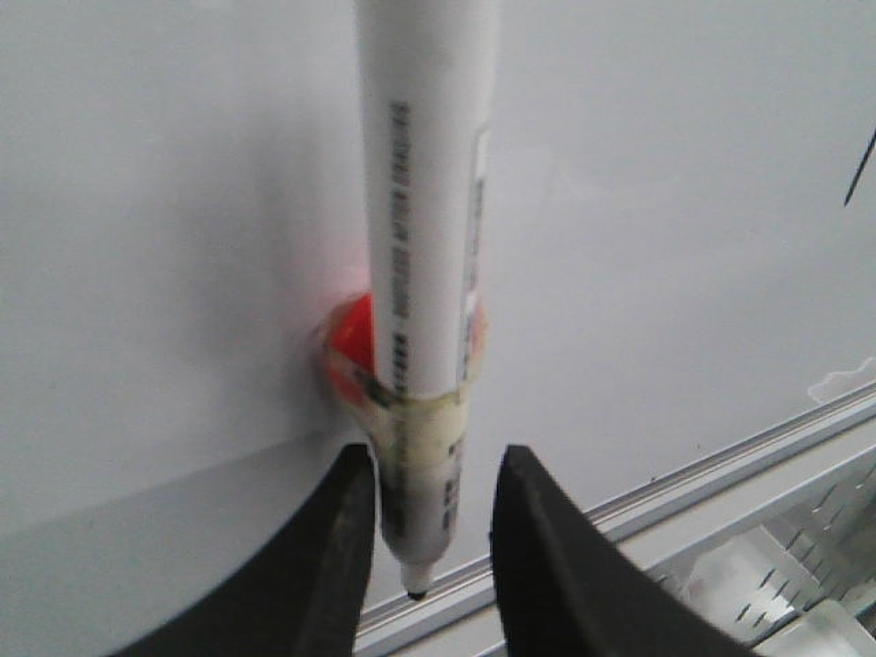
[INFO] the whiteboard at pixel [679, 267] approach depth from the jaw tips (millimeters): 56
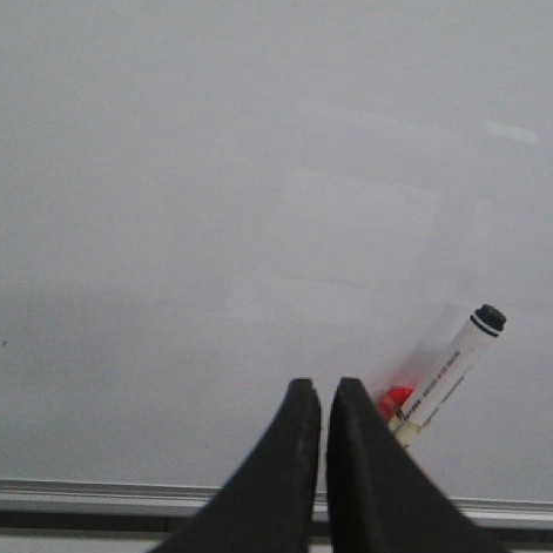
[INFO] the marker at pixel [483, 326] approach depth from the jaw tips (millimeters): 131
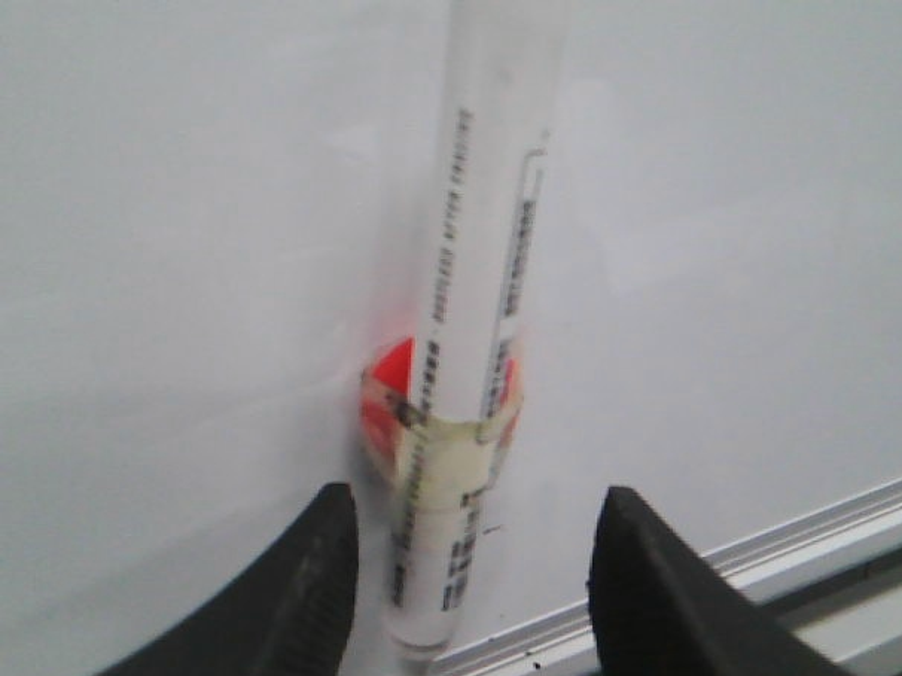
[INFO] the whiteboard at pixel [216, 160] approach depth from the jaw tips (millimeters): 17
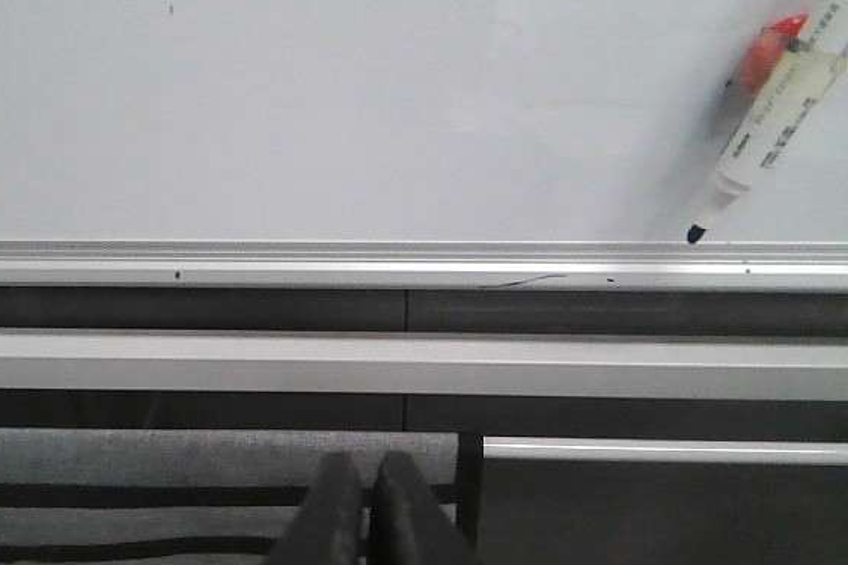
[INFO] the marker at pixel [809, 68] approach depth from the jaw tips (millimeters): 127
